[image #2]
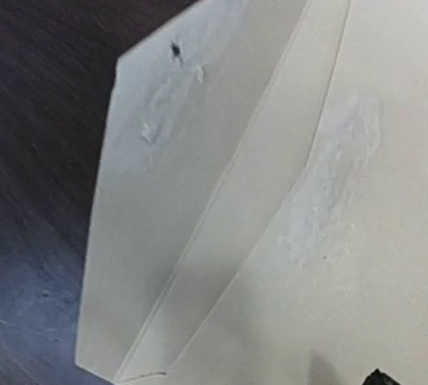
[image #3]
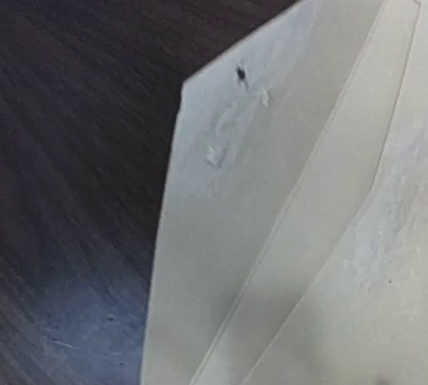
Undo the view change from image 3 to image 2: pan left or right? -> left
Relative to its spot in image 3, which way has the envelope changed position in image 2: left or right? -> left
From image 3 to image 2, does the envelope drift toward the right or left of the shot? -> left
